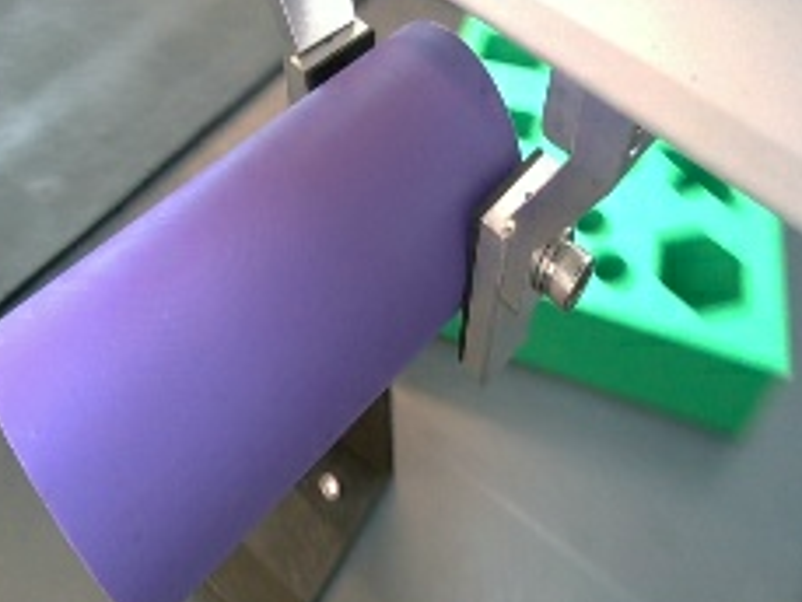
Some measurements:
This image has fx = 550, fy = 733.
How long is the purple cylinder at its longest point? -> approximately 0.105 m
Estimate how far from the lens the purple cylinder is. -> approximately 0.090 m
